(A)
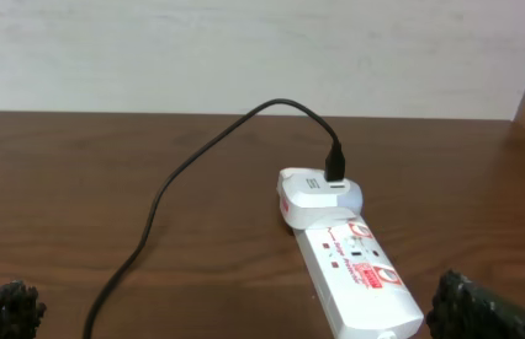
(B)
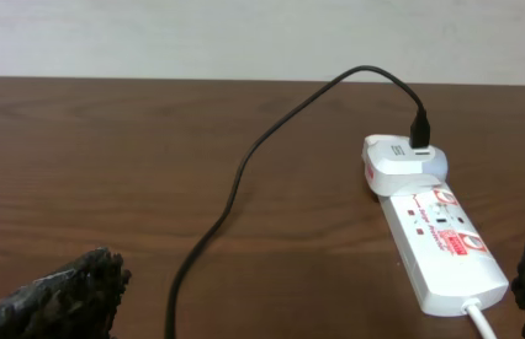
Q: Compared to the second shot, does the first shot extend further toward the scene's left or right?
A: right
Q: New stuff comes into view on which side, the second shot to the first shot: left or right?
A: right
